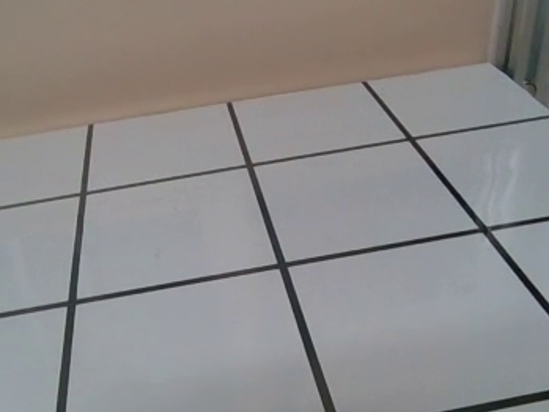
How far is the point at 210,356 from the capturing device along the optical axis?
247mm

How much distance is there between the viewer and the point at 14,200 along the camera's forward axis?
36.6 centimetres

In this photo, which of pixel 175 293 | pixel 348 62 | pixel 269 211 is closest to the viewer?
pixel 175 293

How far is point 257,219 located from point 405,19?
0.782 ft

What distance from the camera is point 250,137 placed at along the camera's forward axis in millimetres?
408

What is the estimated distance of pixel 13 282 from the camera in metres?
0.30

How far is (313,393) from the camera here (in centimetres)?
22.7

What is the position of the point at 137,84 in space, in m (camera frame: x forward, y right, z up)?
(0.466, -0.101, 0.089)

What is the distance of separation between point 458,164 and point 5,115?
0.32 metres

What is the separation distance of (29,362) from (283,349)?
0.11 meters

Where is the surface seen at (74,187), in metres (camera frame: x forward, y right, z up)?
(0.373, -0.121, 0.011)

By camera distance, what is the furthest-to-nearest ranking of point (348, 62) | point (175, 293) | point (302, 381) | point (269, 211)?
point (348, 62) > point (269, 211) > point (175, 293) > point (302, 381)

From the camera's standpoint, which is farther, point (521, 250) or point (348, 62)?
point (348, 62)

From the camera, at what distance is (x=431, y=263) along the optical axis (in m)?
0.29

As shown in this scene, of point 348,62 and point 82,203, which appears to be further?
point 348,62

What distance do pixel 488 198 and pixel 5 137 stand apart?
13.53 inches

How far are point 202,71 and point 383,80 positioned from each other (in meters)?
0.13

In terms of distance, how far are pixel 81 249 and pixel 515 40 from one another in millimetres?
363

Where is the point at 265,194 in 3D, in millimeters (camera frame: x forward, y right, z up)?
(349, -6, 6)

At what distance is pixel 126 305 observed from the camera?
0.911 feet

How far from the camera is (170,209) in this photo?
0.34 metres

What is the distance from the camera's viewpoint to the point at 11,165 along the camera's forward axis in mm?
403
